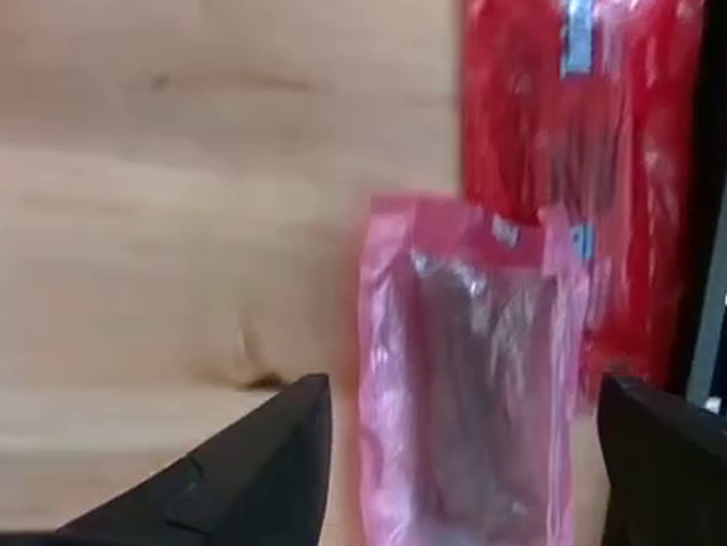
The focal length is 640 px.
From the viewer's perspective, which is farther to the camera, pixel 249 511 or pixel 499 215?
pixel 499 215

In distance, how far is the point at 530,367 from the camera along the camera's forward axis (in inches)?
5.62

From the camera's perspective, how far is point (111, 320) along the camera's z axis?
130mm

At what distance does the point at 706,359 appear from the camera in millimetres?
143

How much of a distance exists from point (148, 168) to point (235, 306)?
0.104 feet

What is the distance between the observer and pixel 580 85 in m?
0.138

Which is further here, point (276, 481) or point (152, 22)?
point (152, 22)

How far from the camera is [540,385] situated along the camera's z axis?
0.143 metres

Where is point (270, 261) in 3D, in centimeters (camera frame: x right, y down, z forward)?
(-1.9, -0.2, 13.5)

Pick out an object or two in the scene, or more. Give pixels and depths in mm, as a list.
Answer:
- pink candy packet [473,409]: 142 mm
- red packet [584,133]: 139 mm

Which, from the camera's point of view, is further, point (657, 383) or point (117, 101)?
point (657, 383)

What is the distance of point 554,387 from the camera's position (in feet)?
0.470

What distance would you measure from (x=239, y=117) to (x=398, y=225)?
39 mm

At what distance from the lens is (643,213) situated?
0.470 ft

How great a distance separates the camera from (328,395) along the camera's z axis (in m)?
0.098

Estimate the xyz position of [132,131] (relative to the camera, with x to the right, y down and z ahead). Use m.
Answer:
(-0.044, -0.027, 0.126)

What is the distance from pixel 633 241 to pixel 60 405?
0.418 ft

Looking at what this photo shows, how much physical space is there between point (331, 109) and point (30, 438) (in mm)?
89
